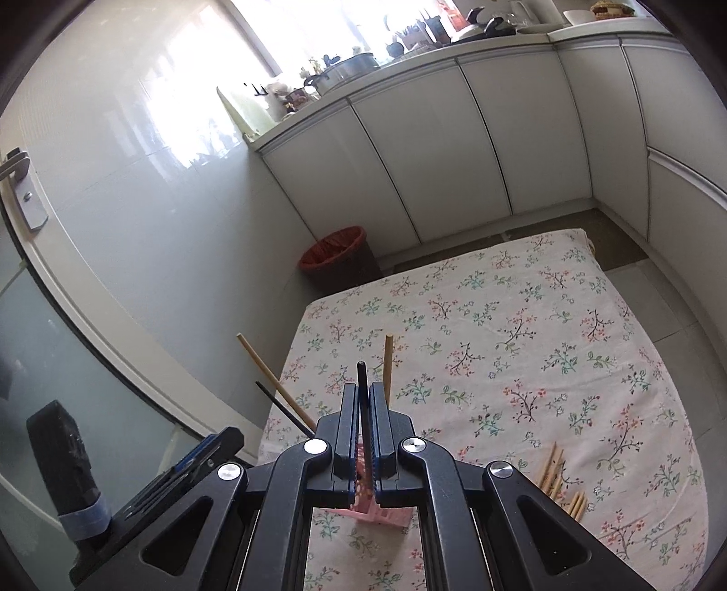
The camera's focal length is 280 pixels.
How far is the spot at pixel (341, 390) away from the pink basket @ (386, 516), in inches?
The distance of the spot at pixel (341, 390) from the pink basket @ (386, 516) is about 9.4 inches.

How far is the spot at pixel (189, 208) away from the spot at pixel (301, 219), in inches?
The distance of the spot at pixel (189, 208) from the spot at pixel (301, 219) is about 21.3 inches.

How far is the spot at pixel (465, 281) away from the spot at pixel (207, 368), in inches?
The distance of the spot at pixel (465, 281) from the spot at pixel (207, 368) is about 22.1 inches.

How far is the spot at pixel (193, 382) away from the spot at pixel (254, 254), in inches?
The distance of the spot at pixel (193, 382) from the spot at pixel (254, 254) is about 19.4 inches.

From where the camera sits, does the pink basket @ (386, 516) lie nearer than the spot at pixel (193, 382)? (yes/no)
Yes.

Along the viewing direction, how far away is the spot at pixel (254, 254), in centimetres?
Looking through the camera, the spot at pixel (254, 254) is about 78.2 centimetres away.

